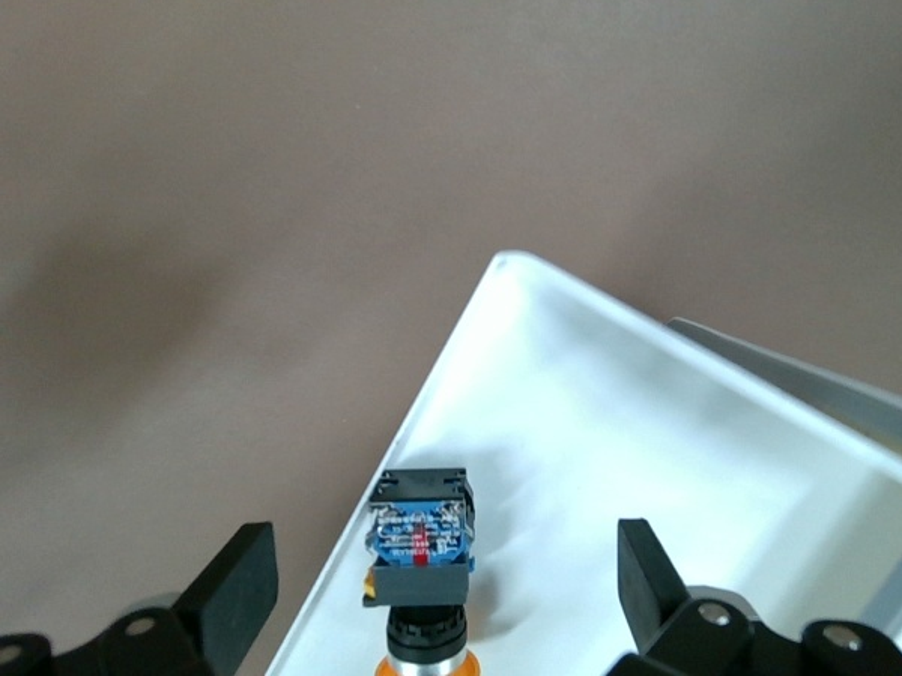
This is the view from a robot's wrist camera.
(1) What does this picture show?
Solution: It shows a gripper's two black fingers on either side of a small blue, black and orange electrical-looking part at a white tray.
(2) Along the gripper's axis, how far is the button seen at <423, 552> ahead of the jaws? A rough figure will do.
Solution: 51 millimetres.
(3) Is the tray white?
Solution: Yes, it's white.
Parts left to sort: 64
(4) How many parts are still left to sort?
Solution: There are 64 parts left to sort.
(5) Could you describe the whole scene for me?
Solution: A white tray with raised edges rests on a plain brownish surface, with a grey object partly visible behind it. Near the bottom, a part with a blue, printed middle, black sections and an orange end sits over the tray. Two black gripper fingers reach in from the lower left and lower right.
